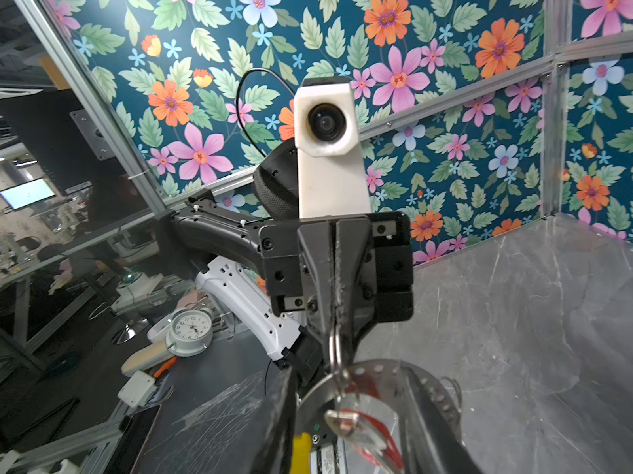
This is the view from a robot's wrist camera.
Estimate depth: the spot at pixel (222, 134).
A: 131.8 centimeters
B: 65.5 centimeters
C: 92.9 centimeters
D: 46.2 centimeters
B
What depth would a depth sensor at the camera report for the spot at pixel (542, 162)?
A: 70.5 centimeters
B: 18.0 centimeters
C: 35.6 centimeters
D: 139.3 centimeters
A
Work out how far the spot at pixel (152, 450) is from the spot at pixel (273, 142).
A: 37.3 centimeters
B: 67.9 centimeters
B
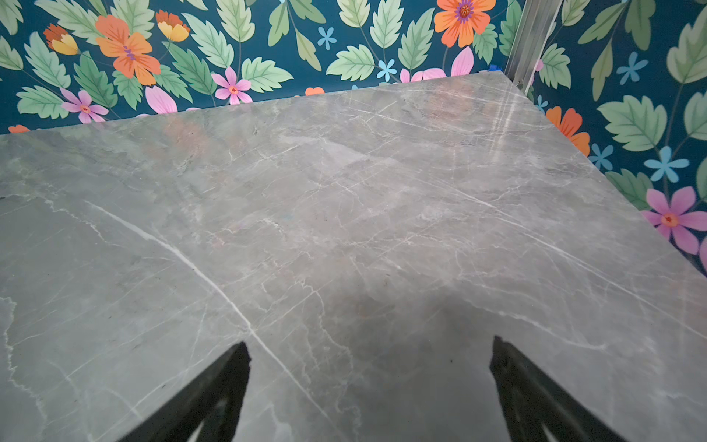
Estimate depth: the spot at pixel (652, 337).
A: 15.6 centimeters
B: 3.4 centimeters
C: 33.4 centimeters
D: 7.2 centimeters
A
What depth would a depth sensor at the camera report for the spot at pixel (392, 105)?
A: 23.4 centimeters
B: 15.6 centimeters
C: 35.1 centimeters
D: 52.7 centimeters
C
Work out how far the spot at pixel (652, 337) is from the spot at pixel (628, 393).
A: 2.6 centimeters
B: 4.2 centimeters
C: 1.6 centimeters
B
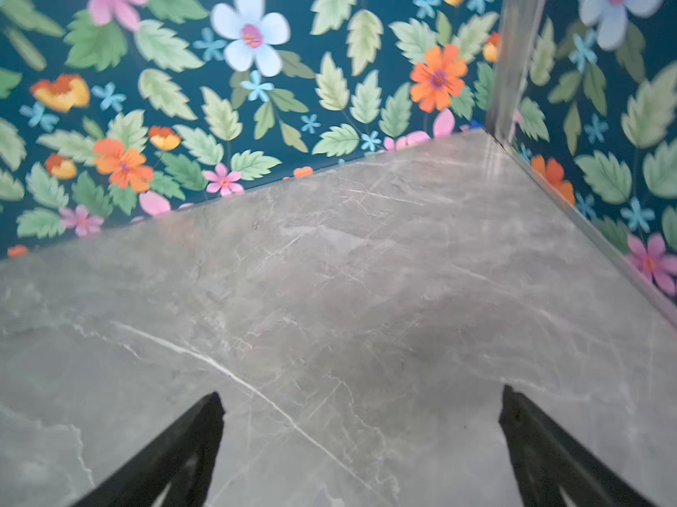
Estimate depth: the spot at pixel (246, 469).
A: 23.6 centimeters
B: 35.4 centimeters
A
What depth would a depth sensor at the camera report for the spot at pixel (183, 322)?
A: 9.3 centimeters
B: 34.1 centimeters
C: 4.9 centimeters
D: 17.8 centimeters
B
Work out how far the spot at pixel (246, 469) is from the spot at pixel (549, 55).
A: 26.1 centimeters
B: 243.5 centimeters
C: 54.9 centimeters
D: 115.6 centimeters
C
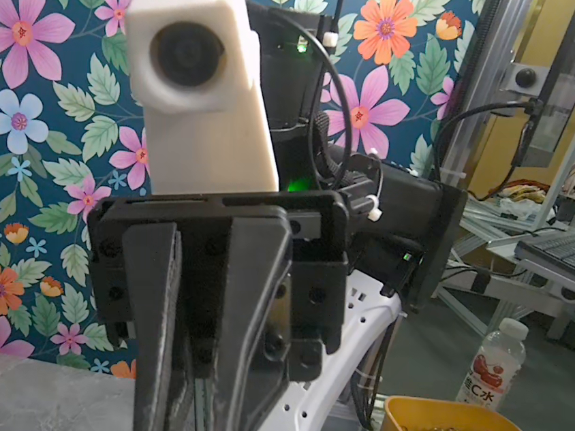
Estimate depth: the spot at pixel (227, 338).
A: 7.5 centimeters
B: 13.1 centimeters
B
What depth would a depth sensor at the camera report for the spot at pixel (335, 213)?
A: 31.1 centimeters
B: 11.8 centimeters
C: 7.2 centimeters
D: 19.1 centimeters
D
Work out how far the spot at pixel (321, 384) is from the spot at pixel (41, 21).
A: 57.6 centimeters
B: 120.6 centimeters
A
